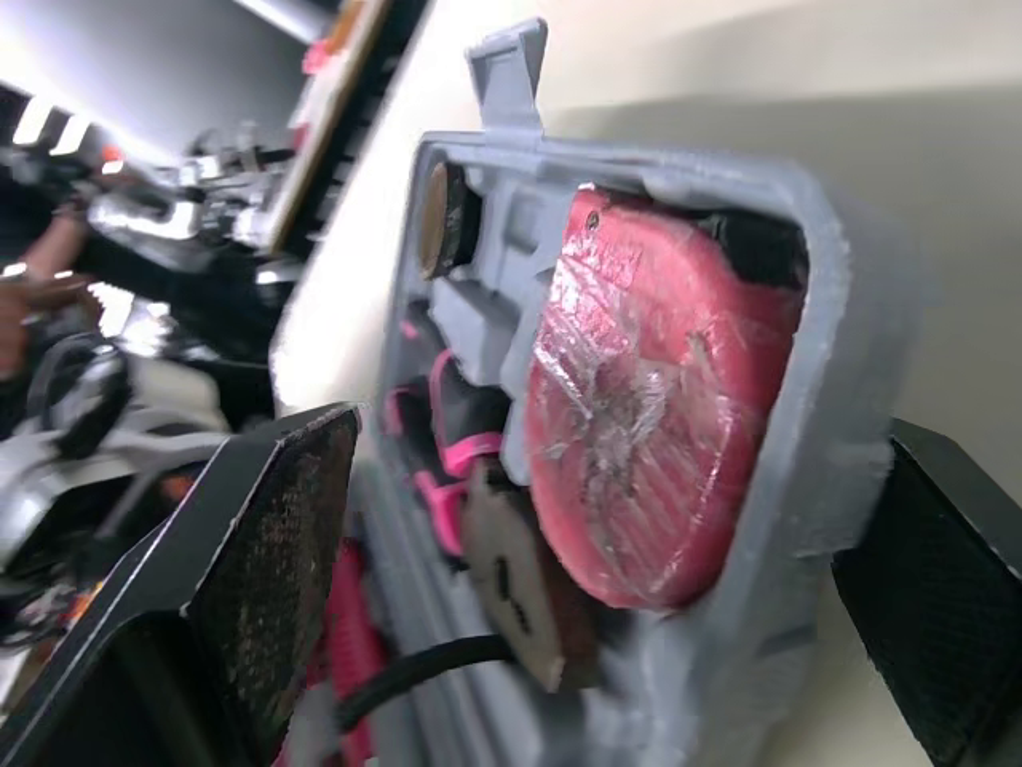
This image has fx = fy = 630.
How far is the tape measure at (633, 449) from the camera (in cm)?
9.0
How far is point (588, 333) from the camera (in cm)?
10.5
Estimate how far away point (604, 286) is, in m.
0.10
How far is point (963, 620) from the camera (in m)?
0.06
